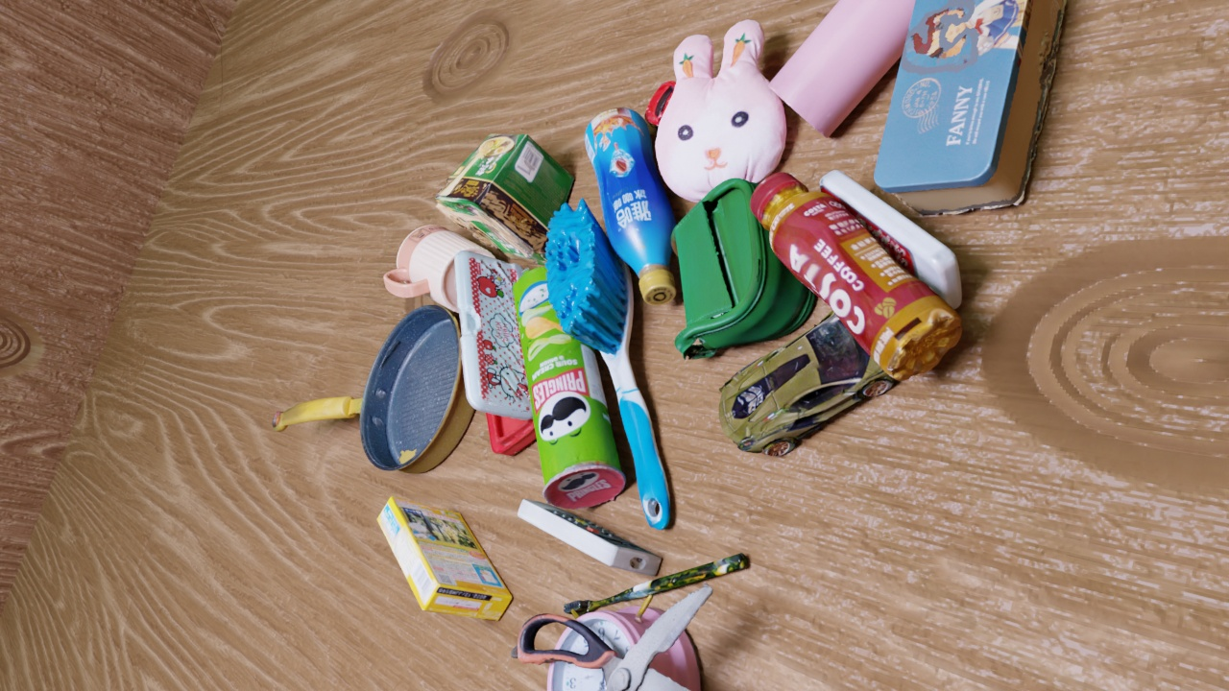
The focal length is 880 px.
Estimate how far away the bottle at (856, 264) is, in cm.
60.1
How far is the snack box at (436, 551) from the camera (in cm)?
84.7
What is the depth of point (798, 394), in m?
0.617
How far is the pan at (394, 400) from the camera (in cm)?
105.9
